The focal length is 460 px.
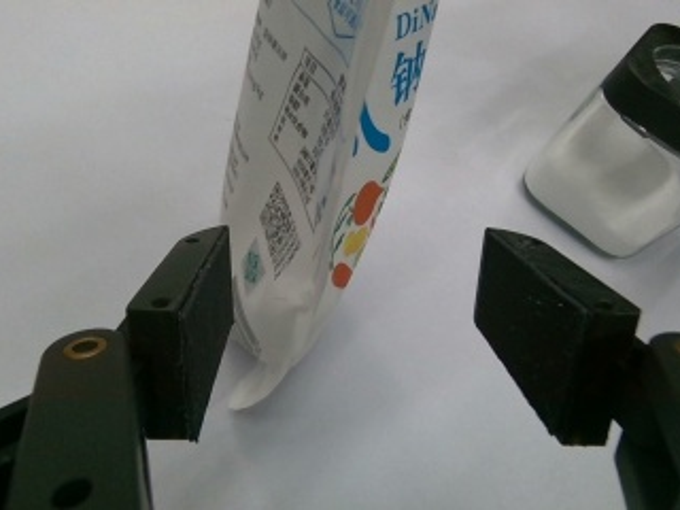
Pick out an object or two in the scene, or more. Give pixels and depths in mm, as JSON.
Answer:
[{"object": "salt pouch", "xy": [328, 160], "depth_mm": 99}]

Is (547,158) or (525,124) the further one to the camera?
(525,124)

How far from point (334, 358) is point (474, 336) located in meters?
0.065

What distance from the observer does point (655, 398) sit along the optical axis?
6.5 centimetres

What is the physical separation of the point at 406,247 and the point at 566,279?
0.457 feet

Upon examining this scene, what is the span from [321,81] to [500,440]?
152 millimetres

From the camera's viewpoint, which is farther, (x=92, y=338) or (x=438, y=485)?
(x=438, y=485)

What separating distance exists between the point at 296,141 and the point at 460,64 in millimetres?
256

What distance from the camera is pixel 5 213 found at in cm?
17.6

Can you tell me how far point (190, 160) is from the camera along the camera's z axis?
0.707 feet

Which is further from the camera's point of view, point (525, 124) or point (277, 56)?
point (525, 124)

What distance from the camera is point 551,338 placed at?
8.2 cm

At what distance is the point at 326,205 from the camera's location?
10.1cm

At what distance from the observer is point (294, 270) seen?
0.360ft

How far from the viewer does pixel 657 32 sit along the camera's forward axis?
0.225 meters

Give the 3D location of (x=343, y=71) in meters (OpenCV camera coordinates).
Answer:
(0.000, -0.037, 0.092)

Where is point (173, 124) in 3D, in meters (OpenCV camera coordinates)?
(-0.084, -0.065, 0.225)

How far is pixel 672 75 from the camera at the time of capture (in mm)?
229
